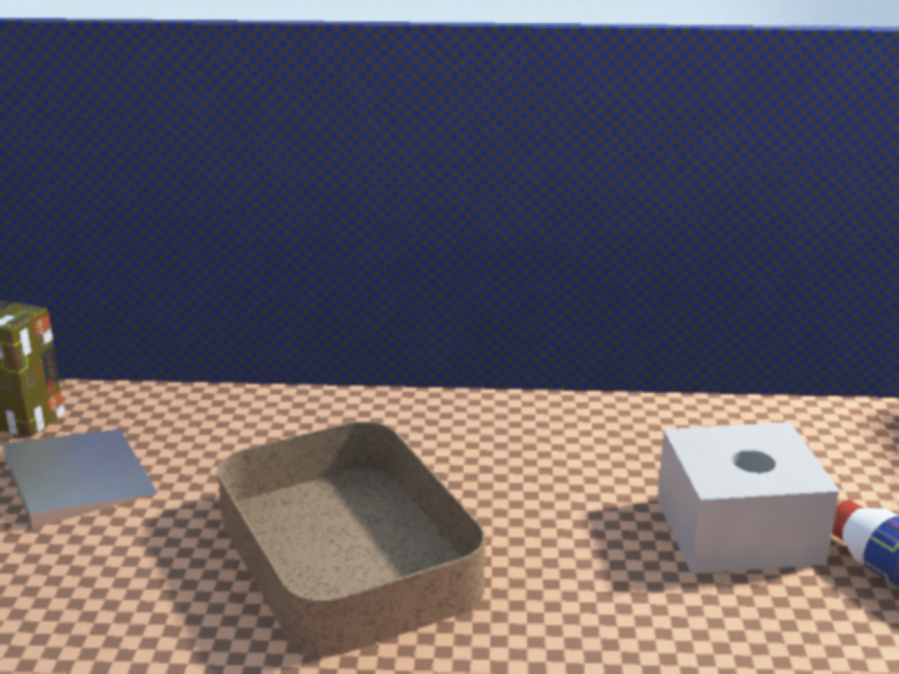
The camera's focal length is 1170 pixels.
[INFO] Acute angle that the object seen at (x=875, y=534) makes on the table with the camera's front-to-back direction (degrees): 33
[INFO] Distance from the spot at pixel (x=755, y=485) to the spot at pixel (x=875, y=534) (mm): 91
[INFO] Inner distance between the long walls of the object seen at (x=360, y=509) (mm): 144
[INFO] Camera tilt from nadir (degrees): 63
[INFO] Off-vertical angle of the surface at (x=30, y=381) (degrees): 1
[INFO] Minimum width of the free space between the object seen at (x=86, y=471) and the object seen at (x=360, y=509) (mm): 64
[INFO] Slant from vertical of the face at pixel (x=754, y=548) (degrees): 0
